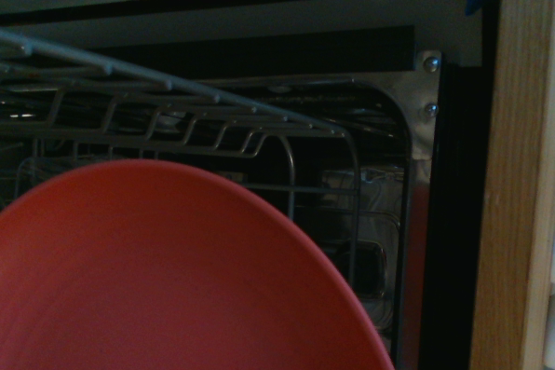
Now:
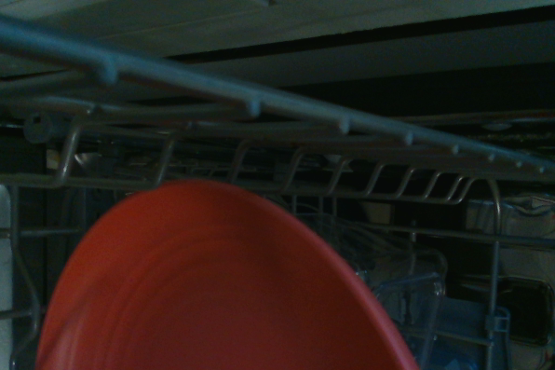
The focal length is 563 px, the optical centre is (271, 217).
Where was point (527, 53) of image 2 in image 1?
[294, 25]
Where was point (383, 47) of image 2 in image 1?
[184, 14]
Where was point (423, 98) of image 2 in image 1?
[219, 61]
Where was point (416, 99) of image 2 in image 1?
[214, 62]
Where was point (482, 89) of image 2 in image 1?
[263, 54]
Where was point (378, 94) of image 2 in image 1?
[183, 57]
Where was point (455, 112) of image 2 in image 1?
[245, 74]
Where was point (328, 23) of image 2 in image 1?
out of view
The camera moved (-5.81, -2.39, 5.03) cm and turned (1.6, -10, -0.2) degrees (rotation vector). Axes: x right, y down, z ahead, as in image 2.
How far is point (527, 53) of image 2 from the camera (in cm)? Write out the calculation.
In image 1: (294, 25)
Lens distortion: small
Without the rotation = (294, 25) rotated by (-1.6, 10, 0.2) degrees = (394, 39)
Disparity in x = 394 − 527 = -133 px
Pixels from centre = 394 − 271 = 123 px
Depth = (focal length × move right − pixels from centre × move ahead) / disparity = (563 × (-5.81) − 123 × 5.03) / (-133) = (-3271.03 − 618.69) / (-133) = -3889.72 / (-133) = 29.2 cm
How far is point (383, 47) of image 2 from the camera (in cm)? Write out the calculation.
In image 1: (184, 14)
Lens distortion: small
Without the rotation = (184, 14) rotated by (-1.6, 10, 0.2) degrees = (284, 34)
Disparity in x = 284 − 383 = -99 px
Pixels from centre = 284 − 271 = 13 px
Depth = (focal length × move right − pixels from centre × move ahead) / disparity = (563 × (-5.81) − 13 × 5.03) / (-99) = (-3271.03 − 65.39) / (-99) = -3336.42 / (-99) = 33.7 cm
